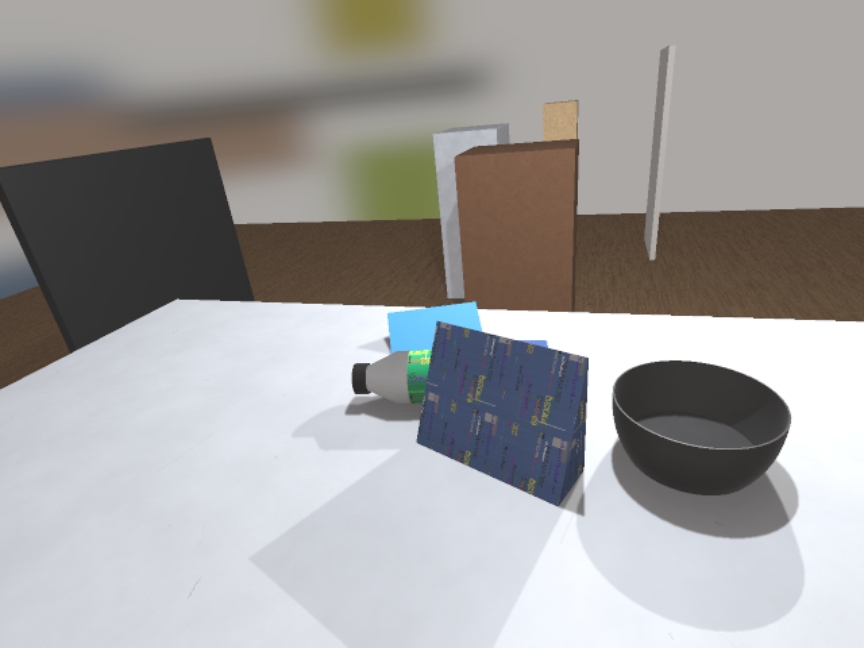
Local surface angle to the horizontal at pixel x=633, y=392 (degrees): 79
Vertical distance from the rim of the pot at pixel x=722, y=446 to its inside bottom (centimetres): 4
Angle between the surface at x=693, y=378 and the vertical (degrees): 7
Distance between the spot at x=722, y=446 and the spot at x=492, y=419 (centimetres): 18
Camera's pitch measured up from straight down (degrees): 65
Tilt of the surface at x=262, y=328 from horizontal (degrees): 0
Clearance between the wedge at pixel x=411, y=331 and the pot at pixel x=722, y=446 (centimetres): 20
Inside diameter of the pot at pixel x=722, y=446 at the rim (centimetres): 11
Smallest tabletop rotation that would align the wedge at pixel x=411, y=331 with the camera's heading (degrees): 87
